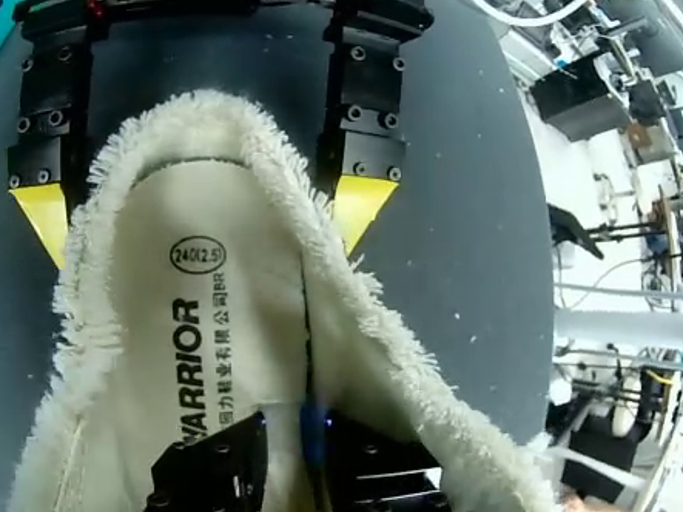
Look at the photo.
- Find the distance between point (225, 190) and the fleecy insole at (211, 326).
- Approximately 0.043m.
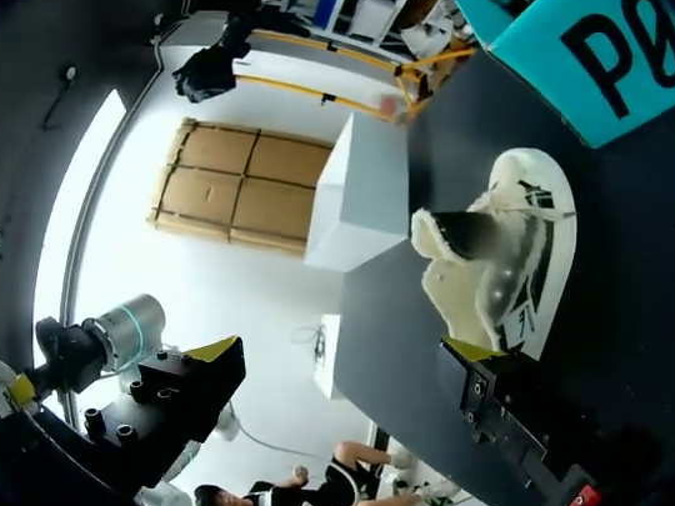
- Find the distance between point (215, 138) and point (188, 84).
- Approximately 0.483m.
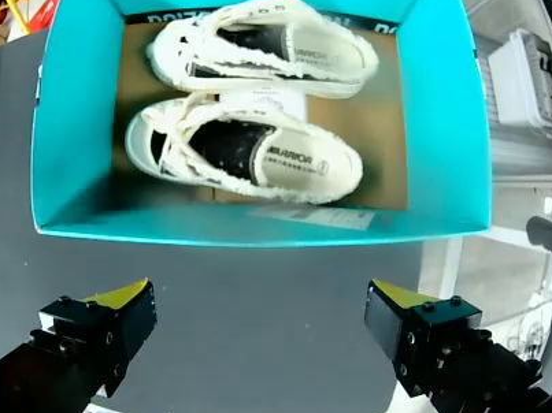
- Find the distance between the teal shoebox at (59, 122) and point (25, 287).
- Approximately 0.340m.
